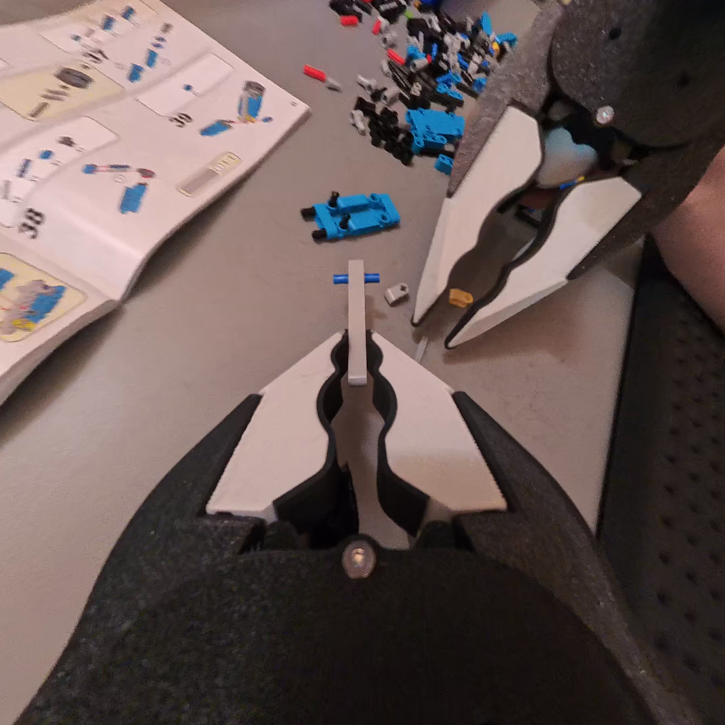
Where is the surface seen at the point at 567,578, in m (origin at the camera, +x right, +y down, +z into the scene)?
(0.036, 0.038, 0.053)

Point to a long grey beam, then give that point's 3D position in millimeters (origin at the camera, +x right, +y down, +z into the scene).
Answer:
[356,298], at (-3, -31, 146)

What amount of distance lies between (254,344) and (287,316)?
0.078ft

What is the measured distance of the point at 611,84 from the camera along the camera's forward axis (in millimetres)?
116

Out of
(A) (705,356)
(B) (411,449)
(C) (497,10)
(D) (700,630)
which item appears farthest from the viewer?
(C) (497,10)

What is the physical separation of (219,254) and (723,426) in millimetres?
384

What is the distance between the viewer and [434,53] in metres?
0.27

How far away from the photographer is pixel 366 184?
21.5 cm

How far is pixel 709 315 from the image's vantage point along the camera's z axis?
283mm

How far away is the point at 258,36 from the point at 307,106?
70mm

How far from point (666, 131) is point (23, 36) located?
0.30m

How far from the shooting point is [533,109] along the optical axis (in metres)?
0.13

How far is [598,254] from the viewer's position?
0.448 ft

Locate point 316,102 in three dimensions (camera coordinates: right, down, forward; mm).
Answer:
(-33, -189, 221)

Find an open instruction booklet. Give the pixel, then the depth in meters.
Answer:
(118, 137), 0.155 meters

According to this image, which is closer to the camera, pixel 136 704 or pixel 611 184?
pixel 136 704

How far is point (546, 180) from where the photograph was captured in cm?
16.1

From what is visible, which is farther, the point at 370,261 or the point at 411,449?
the point at 370,261

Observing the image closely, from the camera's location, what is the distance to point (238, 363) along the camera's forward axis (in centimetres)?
15.3

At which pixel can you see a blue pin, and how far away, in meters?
(340, 279), 0.155 meters
